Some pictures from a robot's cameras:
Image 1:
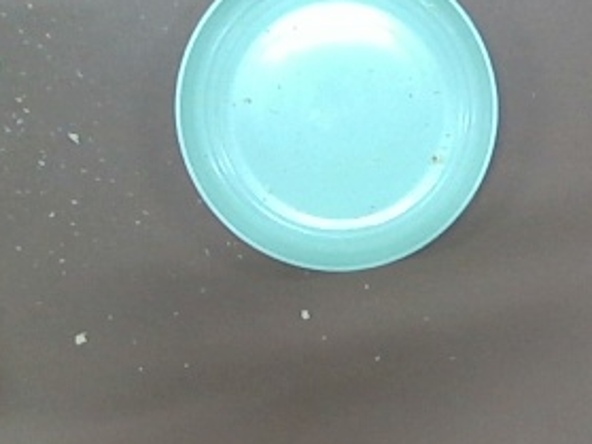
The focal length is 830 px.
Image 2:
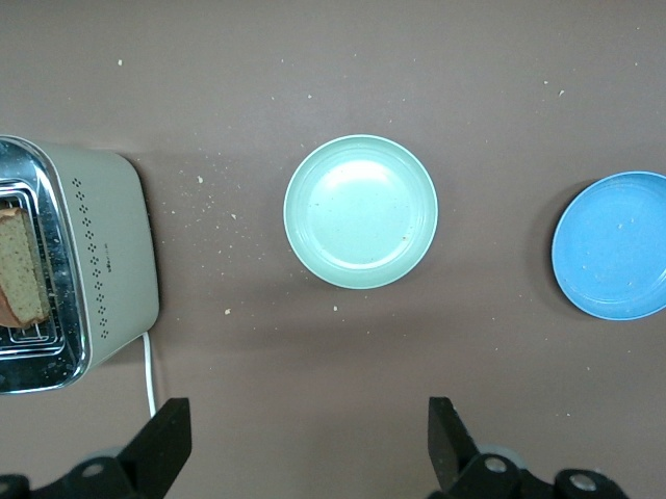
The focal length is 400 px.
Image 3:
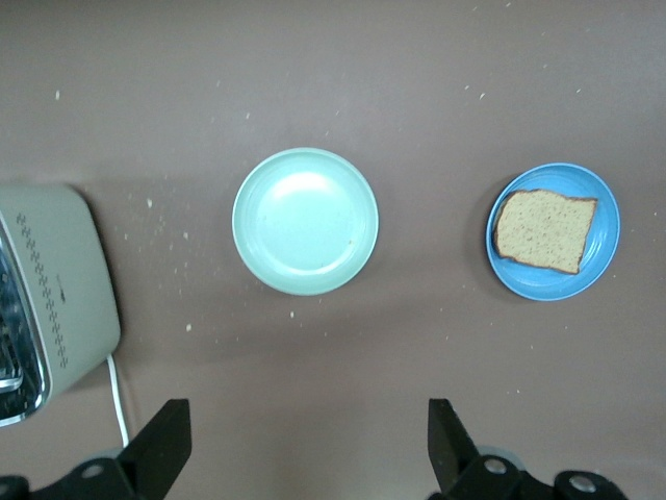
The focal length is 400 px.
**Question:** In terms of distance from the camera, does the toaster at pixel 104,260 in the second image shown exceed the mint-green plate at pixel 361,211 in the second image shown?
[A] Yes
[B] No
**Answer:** [B]

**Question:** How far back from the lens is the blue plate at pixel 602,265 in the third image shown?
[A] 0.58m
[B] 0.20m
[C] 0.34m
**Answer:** [A]

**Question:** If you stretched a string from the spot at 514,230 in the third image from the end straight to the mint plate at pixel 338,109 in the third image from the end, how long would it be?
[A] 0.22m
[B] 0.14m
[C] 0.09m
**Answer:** [B]

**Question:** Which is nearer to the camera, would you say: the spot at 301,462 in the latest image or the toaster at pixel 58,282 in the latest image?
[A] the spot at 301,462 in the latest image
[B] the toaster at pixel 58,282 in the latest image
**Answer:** [B]

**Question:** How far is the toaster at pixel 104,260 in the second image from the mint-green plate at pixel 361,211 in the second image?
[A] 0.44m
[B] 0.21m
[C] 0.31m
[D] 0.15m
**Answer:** [C]

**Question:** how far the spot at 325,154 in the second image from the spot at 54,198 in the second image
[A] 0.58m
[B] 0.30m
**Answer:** [B]

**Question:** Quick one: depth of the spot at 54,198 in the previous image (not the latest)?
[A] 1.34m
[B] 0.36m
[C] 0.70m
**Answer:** [B]

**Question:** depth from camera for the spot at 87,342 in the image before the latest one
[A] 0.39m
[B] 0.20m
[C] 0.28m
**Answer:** [A]

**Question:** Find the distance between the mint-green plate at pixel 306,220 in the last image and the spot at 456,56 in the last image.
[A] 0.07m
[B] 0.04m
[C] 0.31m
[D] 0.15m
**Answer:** [C]

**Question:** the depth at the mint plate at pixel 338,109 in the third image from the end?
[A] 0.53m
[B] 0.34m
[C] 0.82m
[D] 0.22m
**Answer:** [A]

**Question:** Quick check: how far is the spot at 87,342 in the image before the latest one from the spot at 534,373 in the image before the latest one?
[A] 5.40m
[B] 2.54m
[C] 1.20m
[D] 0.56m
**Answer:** [D]

